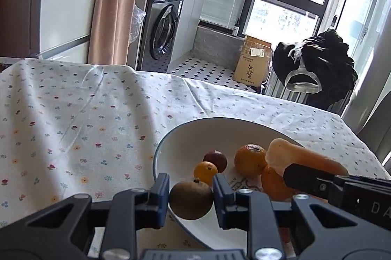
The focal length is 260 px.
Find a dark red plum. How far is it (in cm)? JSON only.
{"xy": [215, 160], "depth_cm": 27.5}
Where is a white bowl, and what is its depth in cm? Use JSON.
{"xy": [181, 129], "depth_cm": 28.8}
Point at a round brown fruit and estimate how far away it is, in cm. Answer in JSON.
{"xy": [190, 202], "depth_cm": 12.5}
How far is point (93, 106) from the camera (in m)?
0.350
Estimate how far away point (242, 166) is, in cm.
28.3
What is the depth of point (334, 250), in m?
0.055
